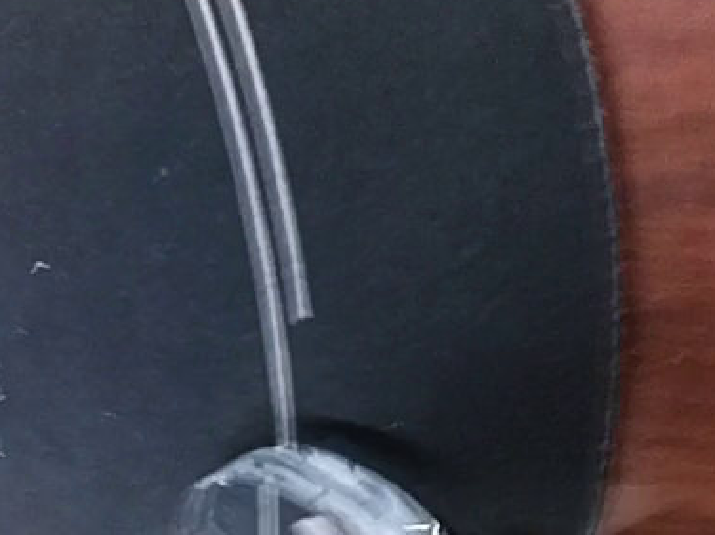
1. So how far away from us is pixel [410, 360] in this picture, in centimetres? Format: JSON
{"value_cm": 8.9}
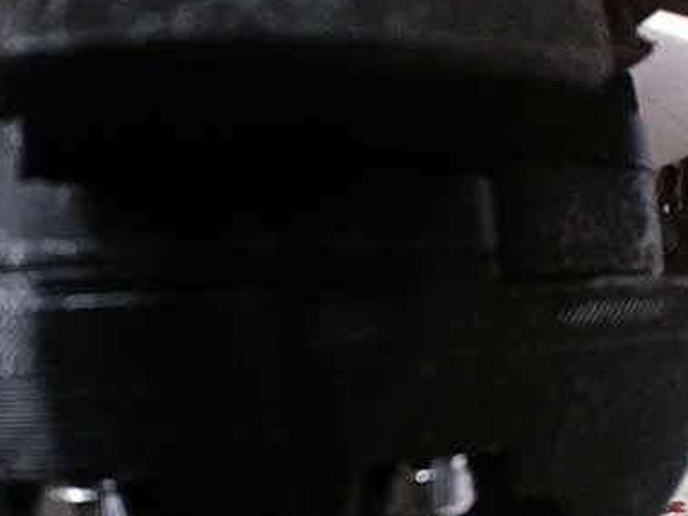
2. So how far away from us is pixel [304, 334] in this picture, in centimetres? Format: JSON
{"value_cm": 3.5}
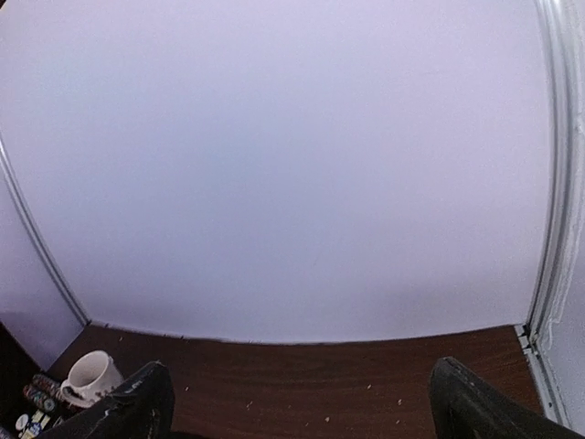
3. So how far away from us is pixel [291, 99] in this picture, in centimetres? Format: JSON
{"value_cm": 38.6}
